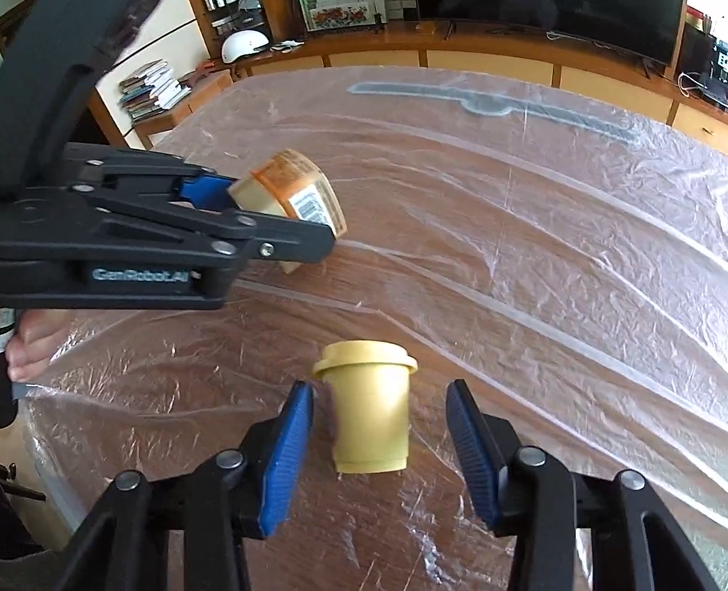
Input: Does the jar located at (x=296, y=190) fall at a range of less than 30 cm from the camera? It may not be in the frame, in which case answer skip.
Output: Yes
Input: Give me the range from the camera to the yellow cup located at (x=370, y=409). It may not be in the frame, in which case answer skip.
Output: 10.4 cm
